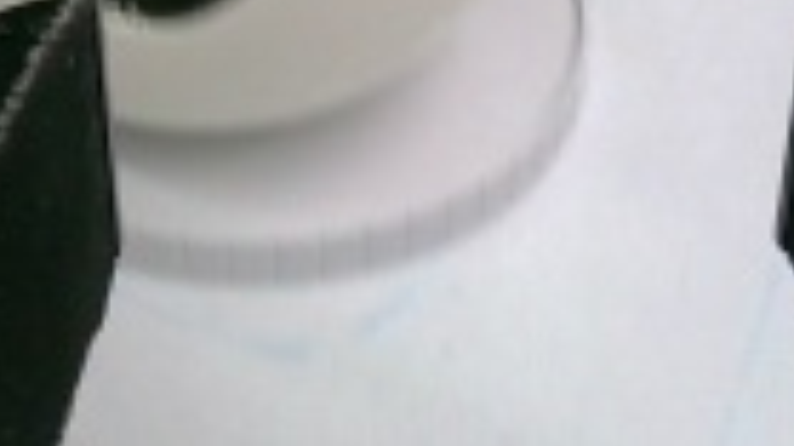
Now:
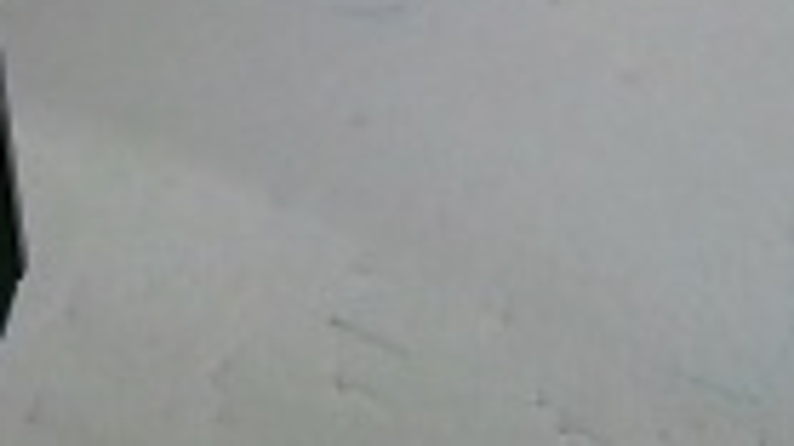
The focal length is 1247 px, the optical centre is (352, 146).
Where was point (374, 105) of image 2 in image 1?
out of view
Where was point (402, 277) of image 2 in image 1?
out of view
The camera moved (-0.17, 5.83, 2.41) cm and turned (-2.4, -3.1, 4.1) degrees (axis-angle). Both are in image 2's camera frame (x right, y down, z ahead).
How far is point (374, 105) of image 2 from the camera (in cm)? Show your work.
In image 1: out of view, so can't triangulate
Depth by eye ≈ 22.3 cm
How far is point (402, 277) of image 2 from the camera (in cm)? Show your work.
In image 1: out of view, so can't triangulate
Depth by eye ≈ 19.8 cm
